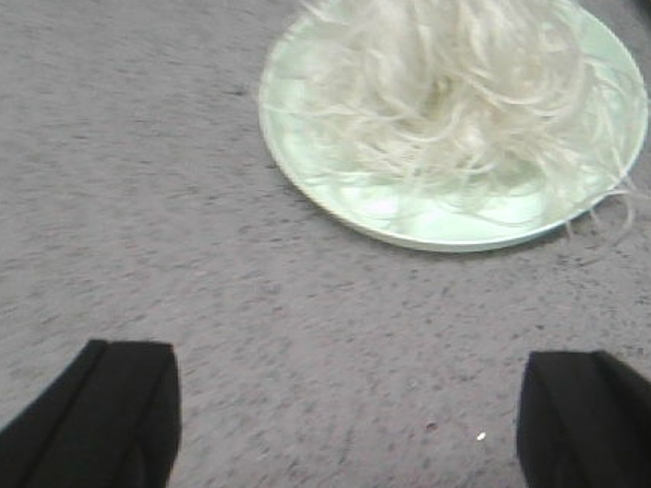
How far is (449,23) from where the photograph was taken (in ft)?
0.958

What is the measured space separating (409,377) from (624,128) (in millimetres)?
154

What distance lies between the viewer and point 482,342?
0.298 meters

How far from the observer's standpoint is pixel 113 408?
0.310ft

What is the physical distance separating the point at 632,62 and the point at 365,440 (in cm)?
22.1

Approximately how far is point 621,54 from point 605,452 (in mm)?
313

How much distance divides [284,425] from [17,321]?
0.407 feet

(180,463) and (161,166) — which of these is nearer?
(180,463)

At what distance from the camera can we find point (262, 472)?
0.275 meters

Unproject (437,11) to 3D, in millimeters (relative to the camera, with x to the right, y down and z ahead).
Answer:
(45, -93, 292)

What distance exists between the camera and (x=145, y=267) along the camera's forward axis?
1.084ft

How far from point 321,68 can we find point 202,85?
89mm

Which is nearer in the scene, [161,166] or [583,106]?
[583,106]

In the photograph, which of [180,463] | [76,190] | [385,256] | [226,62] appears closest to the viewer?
[180,463]

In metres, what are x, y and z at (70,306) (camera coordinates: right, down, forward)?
(-0.109, 0.026, 0.322)

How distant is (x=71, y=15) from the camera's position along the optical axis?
43.6 cm

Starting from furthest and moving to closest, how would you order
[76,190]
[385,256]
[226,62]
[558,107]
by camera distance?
[226,62], [76,190], [385,256], [558,107]

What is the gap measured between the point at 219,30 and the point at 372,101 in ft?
0.482

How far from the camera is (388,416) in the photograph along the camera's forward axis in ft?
0.930

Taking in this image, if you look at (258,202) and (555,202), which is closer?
(555,202)

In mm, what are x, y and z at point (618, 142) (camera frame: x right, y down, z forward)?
(132, -46, 329)

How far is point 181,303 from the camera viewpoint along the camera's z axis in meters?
0.319

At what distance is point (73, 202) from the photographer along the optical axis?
13.95 inches
